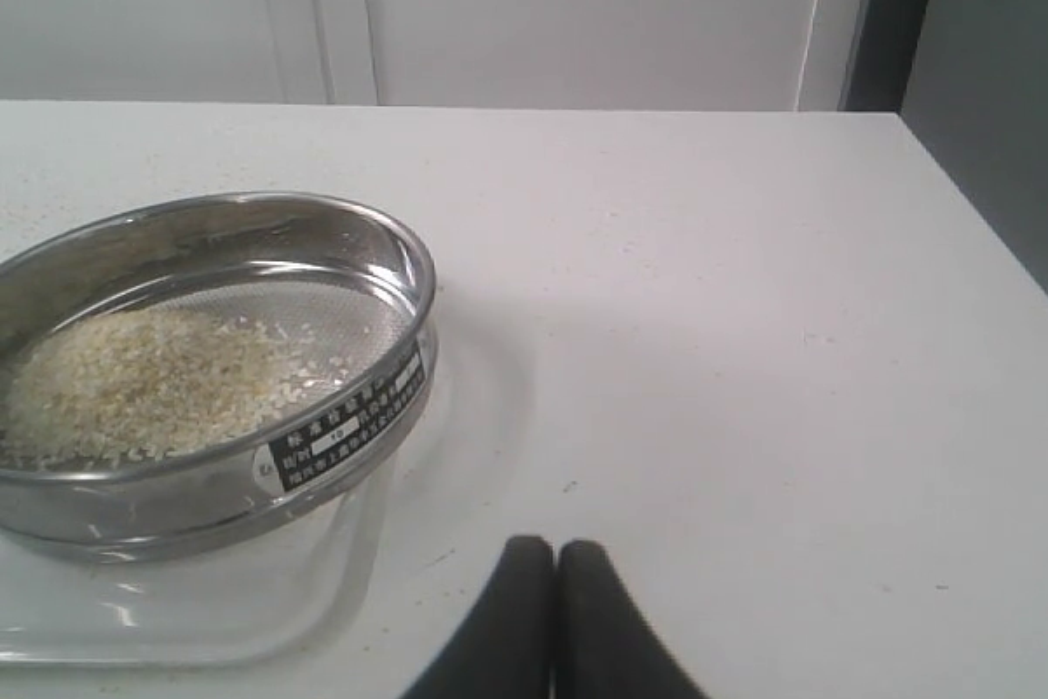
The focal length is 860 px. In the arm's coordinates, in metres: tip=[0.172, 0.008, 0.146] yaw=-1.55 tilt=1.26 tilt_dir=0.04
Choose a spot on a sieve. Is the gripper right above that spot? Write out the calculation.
Sieve: pixel (323, 276)
Spot straight below the gripper: below the image
Error right in the image ≈ -0.124 m
Error up in the image ≈ 0.313 m
Image right, in the arm's axes = (cos(yaw), sin(yaw)) = (cos(-1.55), sin(-1.55)) = (0.021, -1.000)
Image up, in the arm's axes = (-sin(yaw), cos(yaw)) = (1.000, 0.021)
Move = error right · image right + error up · image up = -0.124 · (0.021, -1.000) + 0.313 · (1.000, 0.021) = (0.310, 0.131) m
New position = tip + move = (0.172, 0.008) + (0.310, 0.131) = (0.482, 0.139) m
Length of the move = √(0.310² + 0.131²) = 0.337 m
Lined up (within 0.02 m)? 0.337 ≥ 0.02, so no
